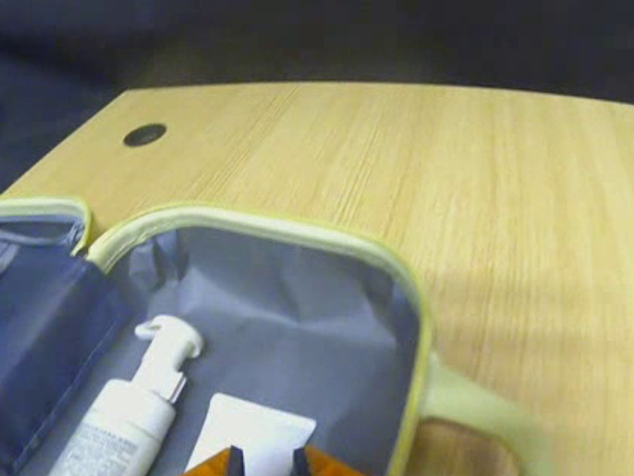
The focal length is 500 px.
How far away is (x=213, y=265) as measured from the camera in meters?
0.313

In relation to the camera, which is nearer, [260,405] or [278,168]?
[260,405]

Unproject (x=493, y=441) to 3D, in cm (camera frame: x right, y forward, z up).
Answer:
(9.8, 22.9, -12.3)

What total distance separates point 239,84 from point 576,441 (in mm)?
562

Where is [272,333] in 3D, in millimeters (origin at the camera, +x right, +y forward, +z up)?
(-27, 294, -67)

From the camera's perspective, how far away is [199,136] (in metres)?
0.504

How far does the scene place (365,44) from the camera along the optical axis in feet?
1.567

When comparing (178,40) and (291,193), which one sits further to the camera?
(178,40)

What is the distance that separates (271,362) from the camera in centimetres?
27.8

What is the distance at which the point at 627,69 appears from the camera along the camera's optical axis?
15.55 inches

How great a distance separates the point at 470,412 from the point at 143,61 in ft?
1.907

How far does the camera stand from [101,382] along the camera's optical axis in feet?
0.849

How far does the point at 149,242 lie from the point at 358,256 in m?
0.136

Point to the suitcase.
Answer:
(411, 353)

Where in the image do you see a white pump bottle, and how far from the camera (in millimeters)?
[99,443], 196 millimeters

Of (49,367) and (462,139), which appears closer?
(49,367)

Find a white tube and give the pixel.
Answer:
(251,443)

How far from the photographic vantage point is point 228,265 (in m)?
0.307

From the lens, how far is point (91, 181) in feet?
1.563

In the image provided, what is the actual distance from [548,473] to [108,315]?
0.272 metres
